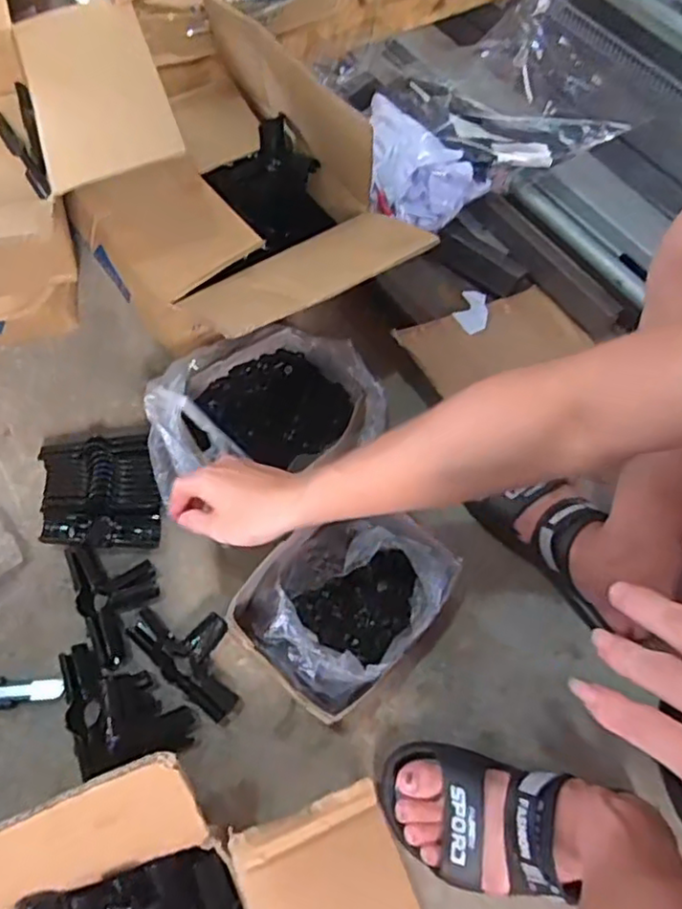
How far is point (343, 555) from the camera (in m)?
0.60
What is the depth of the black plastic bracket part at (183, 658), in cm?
68.5
